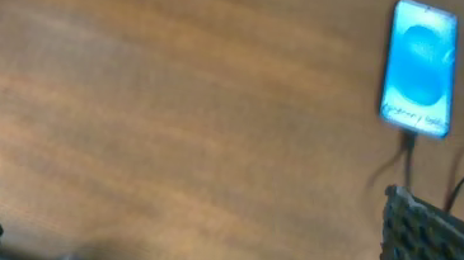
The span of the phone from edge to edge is 8 centimetres.
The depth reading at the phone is 45 centimetres.
